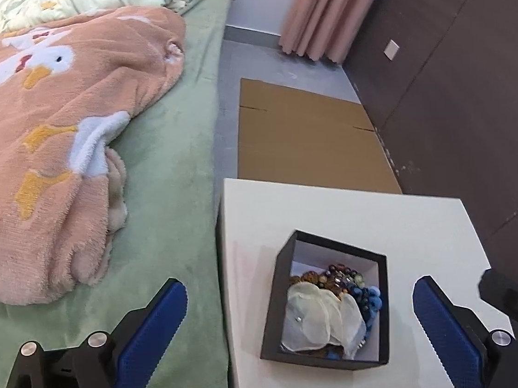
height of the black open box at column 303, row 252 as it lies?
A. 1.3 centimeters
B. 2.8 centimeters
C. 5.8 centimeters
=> C.
